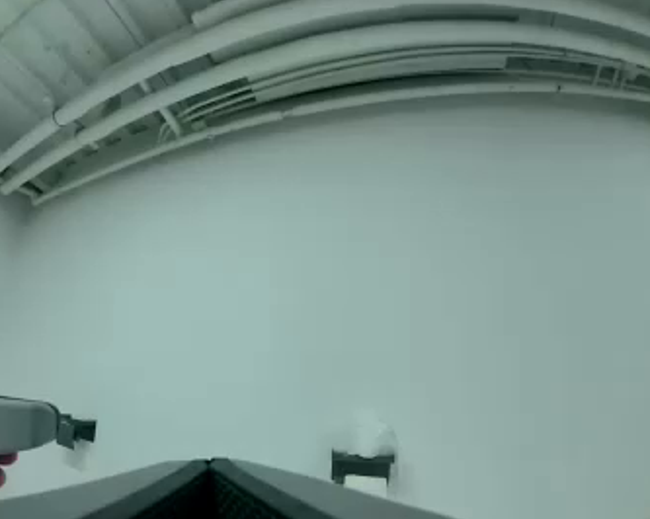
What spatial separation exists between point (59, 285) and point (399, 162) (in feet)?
5.903

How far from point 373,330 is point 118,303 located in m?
1.073

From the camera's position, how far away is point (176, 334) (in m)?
0.991

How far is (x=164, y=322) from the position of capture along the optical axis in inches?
40.03

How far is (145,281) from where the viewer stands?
43.99 inches

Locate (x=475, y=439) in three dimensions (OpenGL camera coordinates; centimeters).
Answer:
(46.7, -48.1, -77.8)

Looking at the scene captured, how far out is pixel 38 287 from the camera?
1.200m

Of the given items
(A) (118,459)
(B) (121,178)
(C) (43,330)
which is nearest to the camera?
(A) (118,459)

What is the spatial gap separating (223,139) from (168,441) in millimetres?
1448

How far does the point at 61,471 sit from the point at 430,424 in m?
1.475

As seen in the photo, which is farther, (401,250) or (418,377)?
(401,250)

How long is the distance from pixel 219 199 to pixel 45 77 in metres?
1.349

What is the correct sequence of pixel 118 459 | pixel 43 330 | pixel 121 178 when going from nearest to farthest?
pixel 118 459, pixel 43 330, pixel 121 178

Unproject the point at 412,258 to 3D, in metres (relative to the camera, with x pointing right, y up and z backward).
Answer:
(0.295, 0.007, -1.055)

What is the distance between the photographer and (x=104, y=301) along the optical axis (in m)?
1.098

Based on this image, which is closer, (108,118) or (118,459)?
(118,459)

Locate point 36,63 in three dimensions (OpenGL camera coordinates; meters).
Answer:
(-1.441, 1.235, -1.019)

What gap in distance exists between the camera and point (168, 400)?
2.847 ft

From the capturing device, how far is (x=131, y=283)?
3.689 feet

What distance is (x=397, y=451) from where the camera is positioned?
30.57 inches

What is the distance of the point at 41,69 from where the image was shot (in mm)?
1064

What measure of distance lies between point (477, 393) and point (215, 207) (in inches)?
46.84
